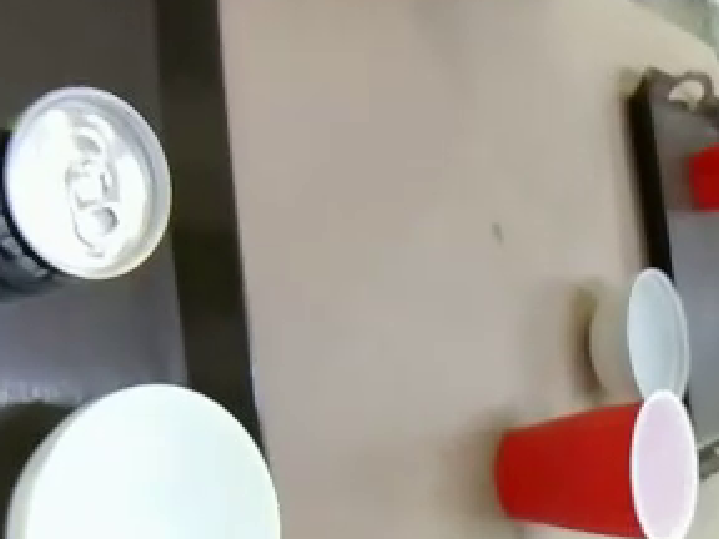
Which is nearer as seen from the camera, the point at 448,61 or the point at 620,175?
the point at 448,61

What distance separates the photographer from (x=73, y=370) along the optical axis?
14.60 inches

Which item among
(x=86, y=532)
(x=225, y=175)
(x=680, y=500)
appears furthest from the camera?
(x=680, y=500)

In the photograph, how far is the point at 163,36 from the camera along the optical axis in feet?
1.385

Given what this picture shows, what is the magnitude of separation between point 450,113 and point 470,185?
0.051 meters

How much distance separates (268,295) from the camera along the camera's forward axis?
46.7 centimetres

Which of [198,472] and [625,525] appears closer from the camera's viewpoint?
[198,472]

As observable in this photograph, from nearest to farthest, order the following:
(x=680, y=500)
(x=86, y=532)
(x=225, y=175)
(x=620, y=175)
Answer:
1. (x=86, y=532)
2. (x=225, y=175)
3. (x=680, y=500)
4. (x=620, y=175)

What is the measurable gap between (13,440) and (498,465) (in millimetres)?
343

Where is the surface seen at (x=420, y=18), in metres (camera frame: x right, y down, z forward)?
(0.038, -0.170, 0.595)

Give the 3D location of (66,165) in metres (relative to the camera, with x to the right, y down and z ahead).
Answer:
(-0.082, -0.030, 0.243)

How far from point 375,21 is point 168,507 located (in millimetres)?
346

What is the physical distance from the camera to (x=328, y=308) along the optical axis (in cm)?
50.1

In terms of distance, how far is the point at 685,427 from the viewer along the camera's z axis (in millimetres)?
567

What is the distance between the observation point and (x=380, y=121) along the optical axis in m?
0.554

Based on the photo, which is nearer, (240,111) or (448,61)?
(240,111)

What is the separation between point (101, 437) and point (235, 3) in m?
0.258

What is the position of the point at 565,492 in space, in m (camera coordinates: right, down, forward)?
(0.127, 0.138, 0.541)

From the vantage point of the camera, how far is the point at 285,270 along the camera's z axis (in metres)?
0.478

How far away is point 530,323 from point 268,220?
253mm

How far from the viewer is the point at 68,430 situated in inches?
11.93

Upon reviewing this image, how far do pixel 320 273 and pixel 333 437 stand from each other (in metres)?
0.091

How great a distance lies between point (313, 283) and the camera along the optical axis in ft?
1.623
